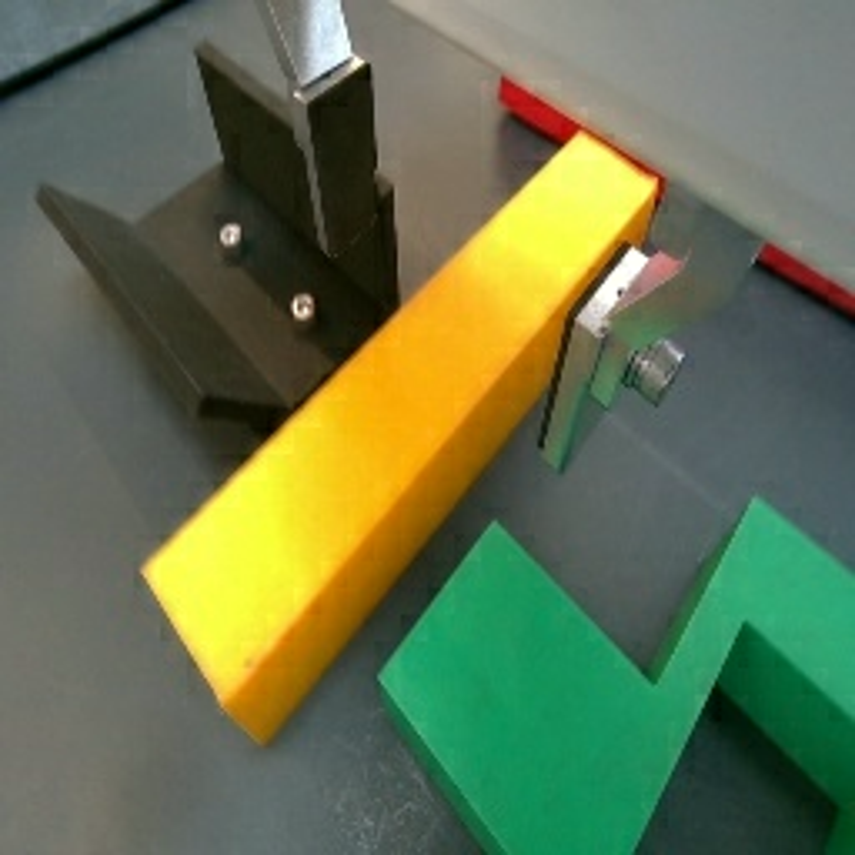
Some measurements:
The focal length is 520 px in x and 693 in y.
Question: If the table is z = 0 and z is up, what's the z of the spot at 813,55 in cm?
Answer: It's 13.7 centimetres up.

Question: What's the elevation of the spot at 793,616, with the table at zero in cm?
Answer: Its height is 3.0 centimetres.

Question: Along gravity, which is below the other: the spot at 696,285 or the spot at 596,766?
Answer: It's the spot at 596,766.

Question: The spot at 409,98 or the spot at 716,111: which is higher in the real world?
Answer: The spot at 716,111 is higher.

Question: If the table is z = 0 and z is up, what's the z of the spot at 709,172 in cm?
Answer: It's 12.7 centimetres up.

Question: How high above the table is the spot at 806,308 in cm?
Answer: Its height is 0.0 centimetres.

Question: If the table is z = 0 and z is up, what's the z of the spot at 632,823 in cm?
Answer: Its height is 3.0 centimetres.

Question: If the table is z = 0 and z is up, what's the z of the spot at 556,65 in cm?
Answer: Its height is 12.8 centimetres.

